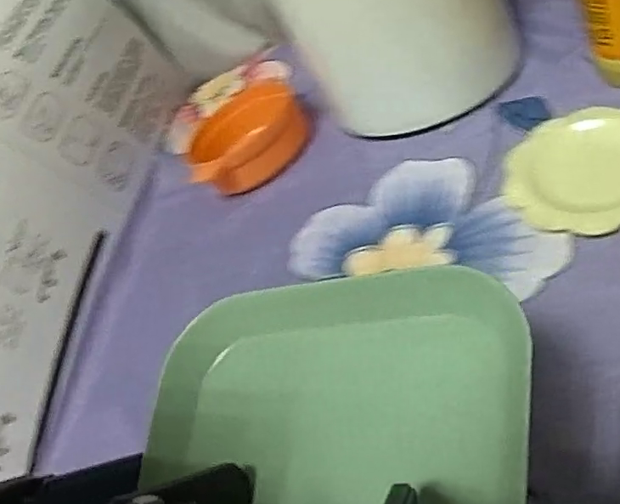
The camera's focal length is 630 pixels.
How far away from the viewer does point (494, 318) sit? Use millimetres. About 173 millimetres
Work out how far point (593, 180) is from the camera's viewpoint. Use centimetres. About 29.8 centimetres
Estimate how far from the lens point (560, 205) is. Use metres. About 0.297 metres
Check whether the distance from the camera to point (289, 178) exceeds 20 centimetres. Yes
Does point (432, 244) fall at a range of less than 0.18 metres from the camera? No
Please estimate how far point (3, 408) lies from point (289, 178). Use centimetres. About 26.9 centimetres
